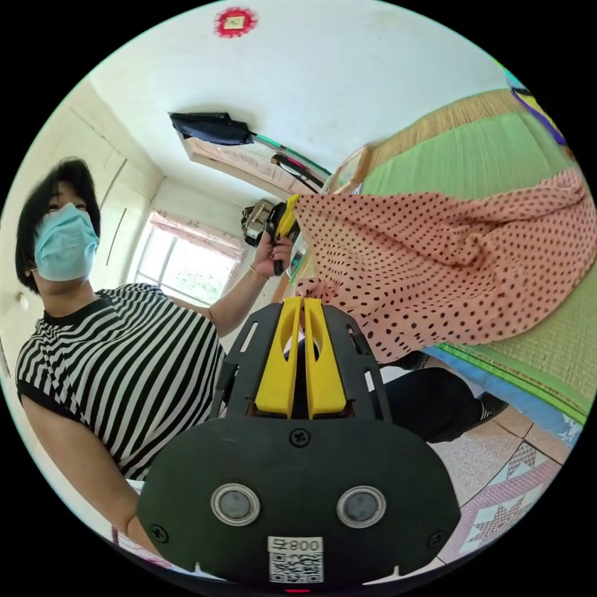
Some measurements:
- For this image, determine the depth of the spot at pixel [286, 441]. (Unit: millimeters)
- That's 44mm.
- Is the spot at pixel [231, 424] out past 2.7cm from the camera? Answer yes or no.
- yes
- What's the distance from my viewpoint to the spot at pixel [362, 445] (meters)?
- Depth: 0.042m.
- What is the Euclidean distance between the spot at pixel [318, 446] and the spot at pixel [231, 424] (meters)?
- Around 0.028m.
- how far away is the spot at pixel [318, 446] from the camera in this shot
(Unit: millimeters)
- Approximately 43mm.
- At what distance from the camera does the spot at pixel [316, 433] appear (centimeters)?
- 4.6cm.
